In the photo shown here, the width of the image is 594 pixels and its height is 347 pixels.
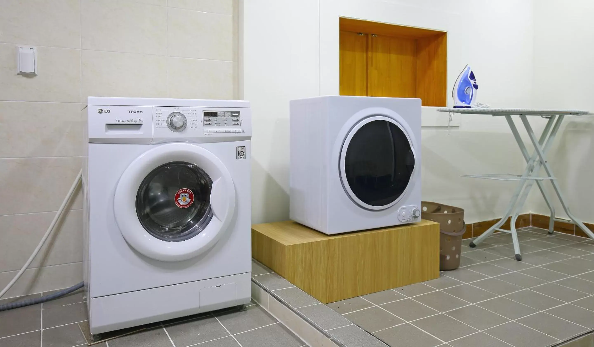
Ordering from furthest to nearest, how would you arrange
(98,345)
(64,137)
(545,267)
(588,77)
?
(588,77) → (545,267) → (64,137) → (98,345)

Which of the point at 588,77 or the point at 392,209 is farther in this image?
the point at 588,77

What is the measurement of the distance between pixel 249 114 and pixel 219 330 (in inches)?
35.2

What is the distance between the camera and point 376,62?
3238 mm

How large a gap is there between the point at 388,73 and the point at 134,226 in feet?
7.58

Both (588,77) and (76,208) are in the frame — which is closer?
(76,208)

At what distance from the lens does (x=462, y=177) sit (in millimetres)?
3357

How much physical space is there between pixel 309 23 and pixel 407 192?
1.18 metres

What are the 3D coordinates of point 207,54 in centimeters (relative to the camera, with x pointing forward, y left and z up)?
(248, 51, 67)

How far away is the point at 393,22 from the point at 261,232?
5.67 ft

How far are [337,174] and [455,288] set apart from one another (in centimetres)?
86

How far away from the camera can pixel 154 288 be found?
1719 mm

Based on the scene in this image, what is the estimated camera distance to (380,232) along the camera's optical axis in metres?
2.21

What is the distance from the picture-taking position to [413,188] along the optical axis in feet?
7.66

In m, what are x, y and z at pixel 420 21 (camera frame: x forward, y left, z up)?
(3.08, -0.86, 1.06)

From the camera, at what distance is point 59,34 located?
2.13 m

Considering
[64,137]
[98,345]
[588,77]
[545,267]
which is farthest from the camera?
[588,77]

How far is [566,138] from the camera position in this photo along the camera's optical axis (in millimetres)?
3463

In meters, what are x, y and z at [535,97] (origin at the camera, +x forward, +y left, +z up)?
(3.65, -1.98, 0.63)

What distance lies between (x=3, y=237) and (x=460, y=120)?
297 cm

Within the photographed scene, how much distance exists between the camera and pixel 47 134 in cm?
215

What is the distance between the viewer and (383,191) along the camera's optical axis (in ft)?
7.32

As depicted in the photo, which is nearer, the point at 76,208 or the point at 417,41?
the point at 76,208
